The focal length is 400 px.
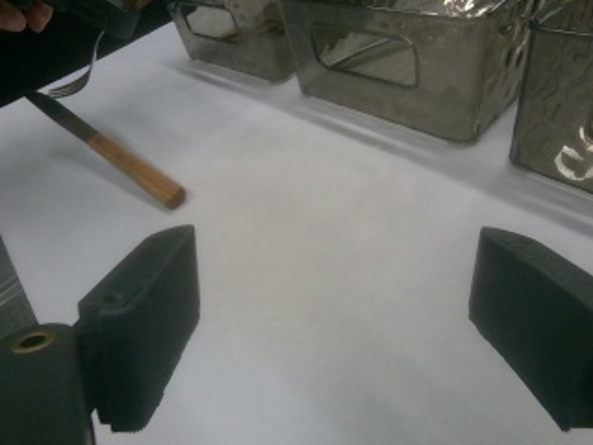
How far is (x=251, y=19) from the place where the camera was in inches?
12.40

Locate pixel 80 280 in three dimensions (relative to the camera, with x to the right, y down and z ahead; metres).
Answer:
(-0.128, 0.035, 0.239)

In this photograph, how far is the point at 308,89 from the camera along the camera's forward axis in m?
0.32

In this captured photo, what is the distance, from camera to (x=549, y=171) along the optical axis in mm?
205

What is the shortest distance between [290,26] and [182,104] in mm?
131

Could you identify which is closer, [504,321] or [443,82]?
[504,321]

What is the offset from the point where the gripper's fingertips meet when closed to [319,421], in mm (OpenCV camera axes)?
(0, 71, 44)

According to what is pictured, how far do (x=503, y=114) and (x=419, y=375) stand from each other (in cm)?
17.9

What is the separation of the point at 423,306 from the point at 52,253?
0.762 feet

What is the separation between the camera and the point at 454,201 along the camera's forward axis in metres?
0.22

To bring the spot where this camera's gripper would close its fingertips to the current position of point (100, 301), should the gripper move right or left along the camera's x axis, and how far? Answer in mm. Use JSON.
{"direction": "left", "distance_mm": 41}

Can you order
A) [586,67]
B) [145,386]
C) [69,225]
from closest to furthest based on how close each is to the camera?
1. [145,386]
2. [586,67]
3. [69,225]

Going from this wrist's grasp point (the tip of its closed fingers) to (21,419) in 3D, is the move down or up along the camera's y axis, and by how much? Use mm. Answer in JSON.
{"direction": "down", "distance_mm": 17}

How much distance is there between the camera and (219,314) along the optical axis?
0.20 metres

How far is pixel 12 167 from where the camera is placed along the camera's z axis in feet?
1.16

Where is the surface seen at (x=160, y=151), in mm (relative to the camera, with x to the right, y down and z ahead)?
(-107, -56, 318)

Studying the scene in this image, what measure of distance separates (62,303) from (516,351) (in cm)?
23.3

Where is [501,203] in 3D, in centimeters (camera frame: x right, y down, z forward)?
(10.6, -1.0, 20.8)

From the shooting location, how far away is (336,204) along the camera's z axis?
0.769 feet

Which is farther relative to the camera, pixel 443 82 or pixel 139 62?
pixel 139 62

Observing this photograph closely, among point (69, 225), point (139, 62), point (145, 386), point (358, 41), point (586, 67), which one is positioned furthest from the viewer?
point (139, 62)

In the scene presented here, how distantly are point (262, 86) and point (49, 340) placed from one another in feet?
1.06

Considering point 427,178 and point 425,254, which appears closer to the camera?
point 425,254

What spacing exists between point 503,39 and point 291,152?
13.9cm

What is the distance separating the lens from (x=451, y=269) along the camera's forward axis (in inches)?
7.42

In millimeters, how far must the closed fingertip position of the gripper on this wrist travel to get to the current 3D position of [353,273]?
91

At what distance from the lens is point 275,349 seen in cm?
18.1
